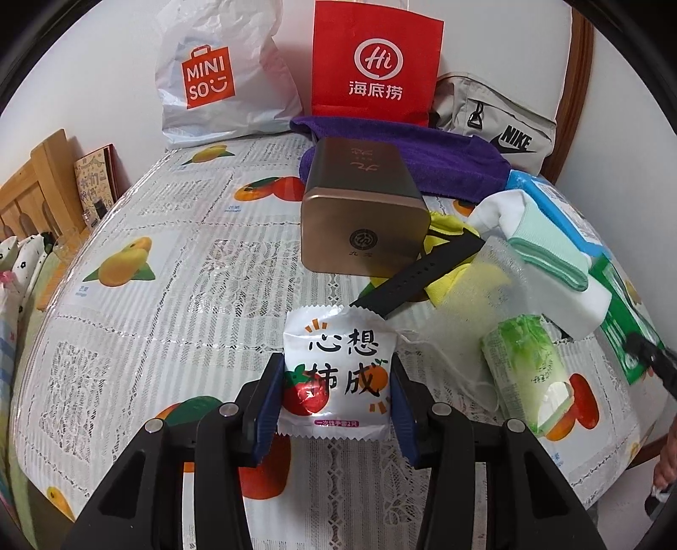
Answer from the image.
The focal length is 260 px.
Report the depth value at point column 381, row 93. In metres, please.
0.360 m
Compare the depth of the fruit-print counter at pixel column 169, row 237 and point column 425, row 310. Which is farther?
The fruit-print counter at pixel column 169, row 237
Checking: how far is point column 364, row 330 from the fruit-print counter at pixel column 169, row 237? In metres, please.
0.200 m
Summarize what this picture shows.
A black two-fingered gripper holds a small white packet with Chinese characters and fruit pictures above a table cluttered with bags, cloths and packages.
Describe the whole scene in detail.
A table with a white, lace-patterned, fruit-printed cover fills most of the view, with a white MINISO bag, a red paper bag and a pale Nike bag along the back. A purple cloth, a brown metallic box, a black strap and several packages and cloths lie toward the middle and right, while a gripper in the foreground holds a small white packet. Part of a wooden bed or chair frame is visible on the left, and another dark gripper and some fingers show at the right edge.
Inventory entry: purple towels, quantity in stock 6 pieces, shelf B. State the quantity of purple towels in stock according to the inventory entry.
The inventory entry lists 6 pieces in stock.
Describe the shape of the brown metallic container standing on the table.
It is a box-like block with rounded edges.
